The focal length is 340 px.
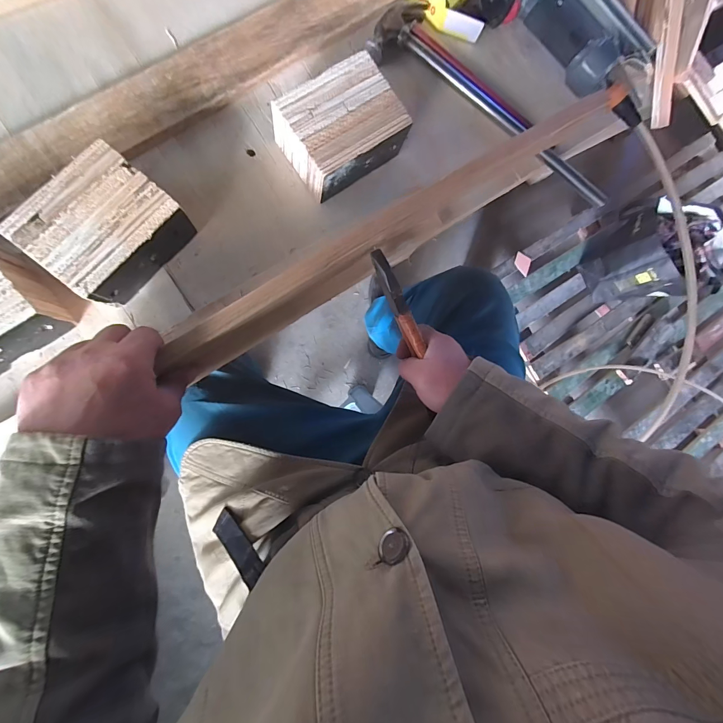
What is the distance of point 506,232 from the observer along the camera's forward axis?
48.37 inches

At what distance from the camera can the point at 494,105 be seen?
436 mm

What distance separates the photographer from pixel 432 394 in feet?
1.176

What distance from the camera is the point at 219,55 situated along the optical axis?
0.379m

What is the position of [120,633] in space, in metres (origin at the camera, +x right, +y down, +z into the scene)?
(-0.166, 0.188, 0.235)

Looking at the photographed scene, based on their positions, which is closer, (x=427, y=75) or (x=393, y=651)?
(x=393, y=651)

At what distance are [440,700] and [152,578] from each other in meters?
0.244

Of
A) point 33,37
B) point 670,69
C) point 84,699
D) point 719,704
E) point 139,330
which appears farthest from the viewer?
point 670,69

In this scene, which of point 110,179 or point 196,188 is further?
point 196,188

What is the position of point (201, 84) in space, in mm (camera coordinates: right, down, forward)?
(-176, -305, 374)

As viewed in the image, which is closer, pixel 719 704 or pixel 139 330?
pixel 719 704

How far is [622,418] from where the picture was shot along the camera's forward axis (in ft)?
3.830

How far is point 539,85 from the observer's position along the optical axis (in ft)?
1.519

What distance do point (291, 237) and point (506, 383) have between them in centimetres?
29.0

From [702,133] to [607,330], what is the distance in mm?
809

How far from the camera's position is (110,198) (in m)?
0.309

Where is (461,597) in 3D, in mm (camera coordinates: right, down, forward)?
(57, 135, 195)

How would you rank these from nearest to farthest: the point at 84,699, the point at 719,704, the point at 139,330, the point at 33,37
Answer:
the point at 719,704 < the point at 84,699 < the point at 139,330 < the point at 33,37

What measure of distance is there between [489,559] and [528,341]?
36.65 inches

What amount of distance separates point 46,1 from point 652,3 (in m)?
1.289

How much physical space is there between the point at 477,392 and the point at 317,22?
462mm

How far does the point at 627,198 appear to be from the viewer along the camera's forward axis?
1046 millimetres

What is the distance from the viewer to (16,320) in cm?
29.2
